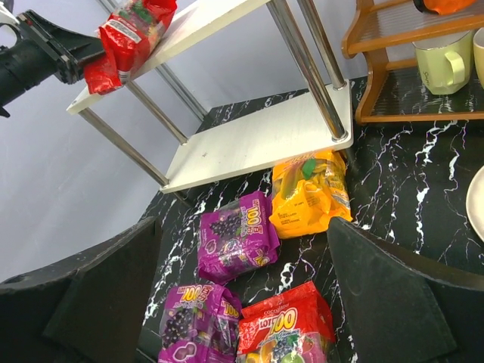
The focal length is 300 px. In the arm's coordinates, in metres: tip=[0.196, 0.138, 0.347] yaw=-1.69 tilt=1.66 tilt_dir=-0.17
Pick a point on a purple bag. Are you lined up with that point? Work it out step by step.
Purple bag: at (239, 241)
Where the gripper would land, going straight down: below the image
Offset right in the image ≈ -0.169 m
Offset up in the image ≈ 0.203 m
Image right, in the arm's axes = (cos(yaw), sin(yaw)) = (cos(-1.69), sin(-1.69)) = (-0.119, -0.993)
Image up, in the arm's axes = (-sin(yaw), cos(yaw)) = (0.993, -0.119)
Move = offset right × image right + offset up × image up = -0.169 × (-0.119, -0.993) + 0.203 × (0.993, -0.119) = (0.222, 0.144) m
New position = tip + move = (0.196, 0.138) + (0.222, 0.144) = (0.418, 0.282) m
Length of the move = √(0.222² + 0.144²) = 0.265 m
Lined up (within 0.02 m)? 0.265 ≥ 0.02, so no
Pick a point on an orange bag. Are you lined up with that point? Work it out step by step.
Orange bag: at (310, 194)
Where the gripper would land, going straight down: below the image
Offset right in the image ≈ -0.033 m
Offset up in the image ≈ 0.250 m
Image right, in the arm's axes = (cos(yaw), sin(yaw)) = (cos(-1.69), sin(-1.69)) = (-0.119, -0.993)
Image up, in the arm's axes = (-sin(yaw), cos(yaw)) = (0.993, -0.119)
Move = offset right × image right + offset up × image up = -0.033 × (-0.119, -0.993) + 0.250 × (0.993, -0.119) = (0.252, 0.003) m
New position = tip + move = (0.196, 0.138) + (0.252, 0.003) = (0.448, 0.141) m
Length of the move = √(0.252² + 0.003²) = 0.252 m
Lined up (within 0.02 m)? 0.252 ≥ 0.02, so no
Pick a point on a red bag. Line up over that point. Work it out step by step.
Red bag: at (138, 23)
Where the gripper would land, going straight down: below the image
Offset right in the image ≈ -0.145 m
Offset up in the image ≈ 0.404 m
Image right, in the arm's axes = (cos(yaw), sin(yaw)) = (cos(-1.69), sin(-1.69)) = (-0.119, -0.993)
Image up, in the arm's axes = (-sin(yaw), cos(yaw)) = (0.993, -0.119)
Move = offset right × image right + offset up × image up = -0.145 × (-0.119, -0.993) + 0.404 × (0.993, -0.119) = (0.418, 0.096) m
New position = tip + move = (0.196, 0.138) + (0.418, 0.096) = (0.614, 0.234) m
Length of the move = √(0.418² + 0.096²) = 0.429 m
Lined up to begin with (within 0.02 m)? 0.429 ≥ 0.02, so no
